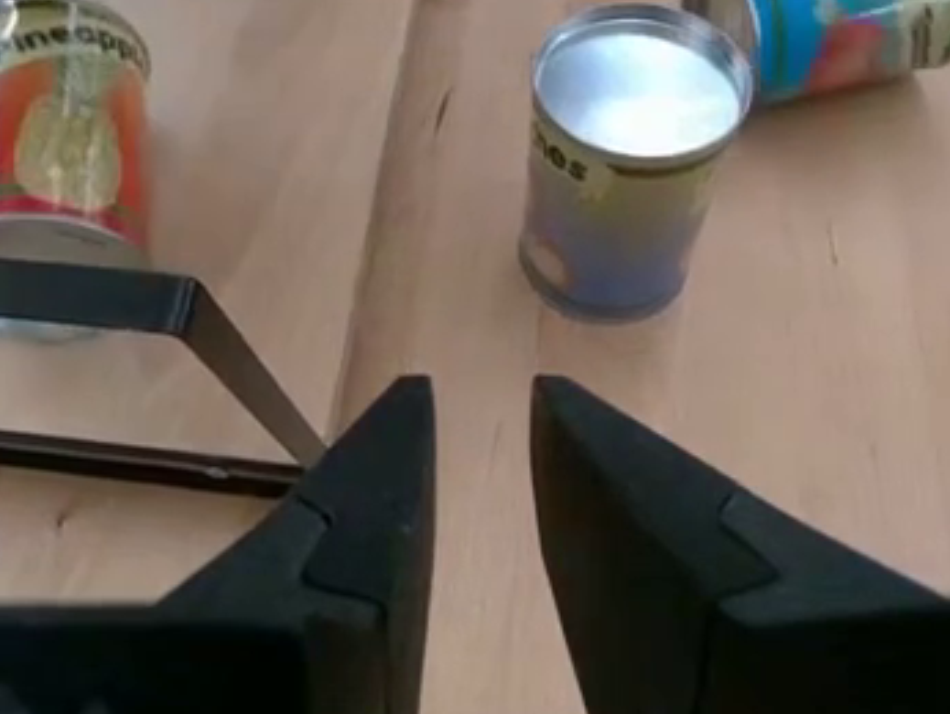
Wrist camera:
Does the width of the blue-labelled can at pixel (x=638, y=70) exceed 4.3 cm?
yes
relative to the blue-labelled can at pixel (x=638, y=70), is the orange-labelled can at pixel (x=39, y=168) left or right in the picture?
left
